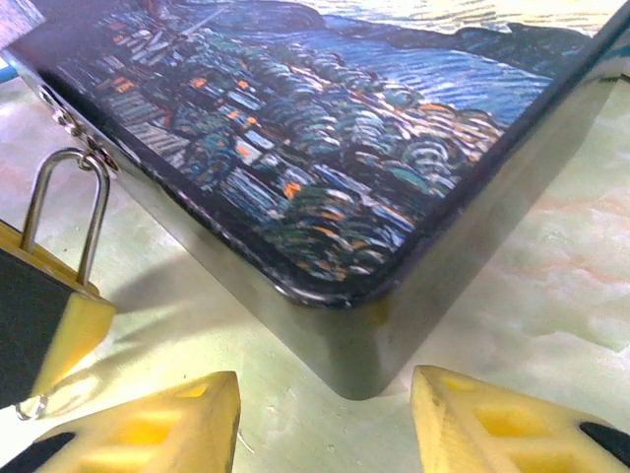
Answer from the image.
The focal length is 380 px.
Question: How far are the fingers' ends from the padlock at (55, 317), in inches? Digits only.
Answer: 3

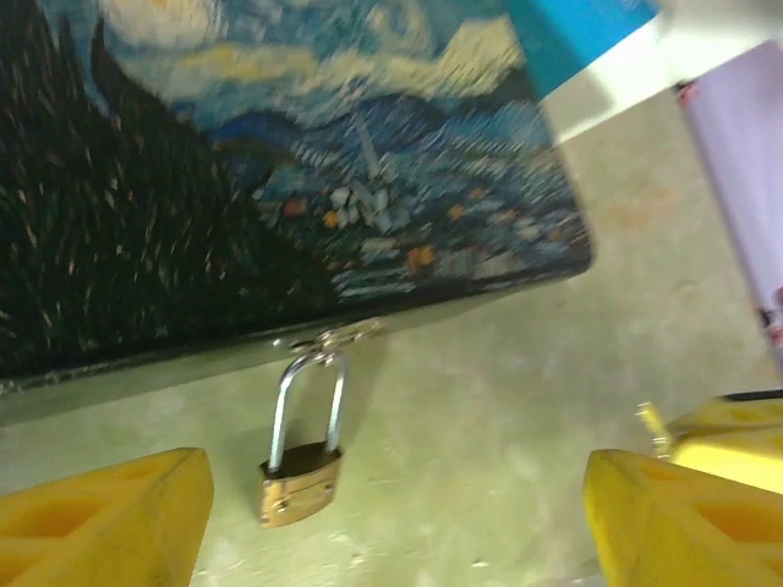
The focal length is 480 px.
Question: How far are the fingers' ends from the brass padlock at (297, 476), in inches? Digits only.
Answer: 3

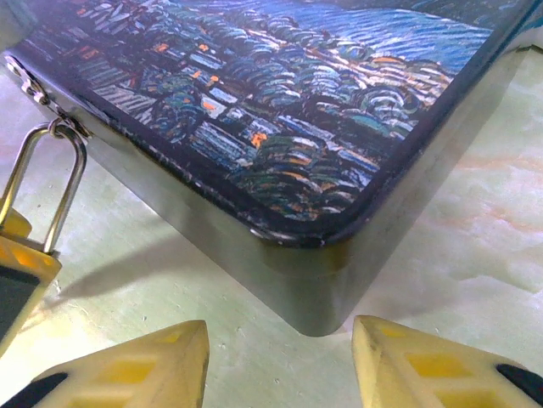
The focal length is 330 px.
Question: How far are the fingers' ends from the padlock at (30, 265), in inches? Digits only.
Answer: 4

